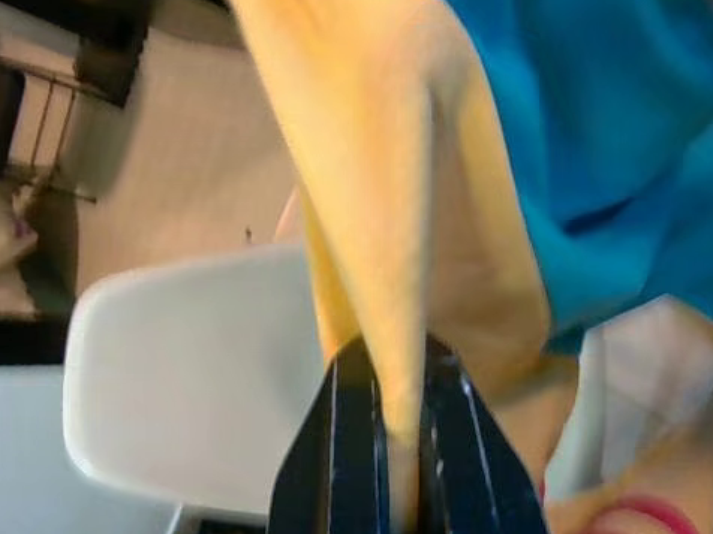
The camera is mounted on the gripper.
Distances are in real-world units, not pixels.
Question: Tell me how far it is between pixel (376,178) and pixel (421,404). Answer in a sentence.
Answer: The distance separating pixel (376,178) and pixel (421,404) is roughly 1.2in.

Question: Now find how far pixel (372,298) is from pixel (81,361). Answer in a sentence.
Answer: The distance from pixel (81,361) to pixel (372,298) is 29.2in.

Question: Depth estimate for pixel (372,298), please. Answer in a sentence.
Answer: Pixel (372,298) sits 3.1in from the camera.

Question: In this image, is pixel (370,495) over 4.4in away from the camera?
Answer: no

Question: Pixel (81,361): how much farther than pixel (376,178)? Answer in a sentence.
Answer: The depth of pixel (81,361) minus the depth of pixel (376,178) comes out to 25.6in.

Question: 2in — is pixel (421,404) closer than that to the camera?
Answer: no

Question: Estimate the distance between the camera and pixel (474,461). Answer in a sentence.
Answer: In camera coordinates, pixel (474,461) has a depth of 2.8in.

